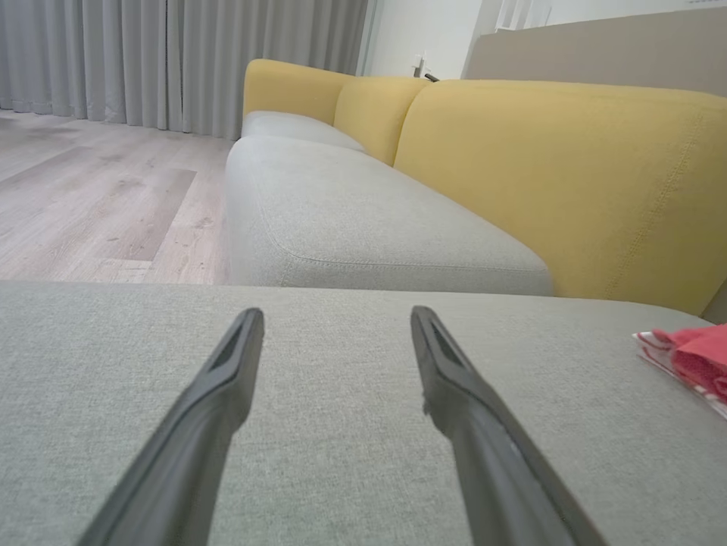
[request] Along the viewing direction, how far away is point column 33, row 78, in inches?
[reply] 103.9 inches, roughly.
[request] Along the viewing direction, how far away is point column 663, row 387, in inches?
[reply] 12.3 inches, roughly.
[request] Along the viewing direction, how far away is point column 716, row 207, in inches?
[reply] 24.7 inches, roughly.
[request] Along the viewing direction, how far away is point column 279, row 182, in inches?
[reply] 31.1 inches, roughly.
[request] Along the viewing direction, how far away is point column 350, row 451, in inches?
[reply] 7.4 inches, roughly.
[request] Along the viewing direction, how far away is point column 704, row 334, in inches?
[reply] 13.1 inches, roughly.
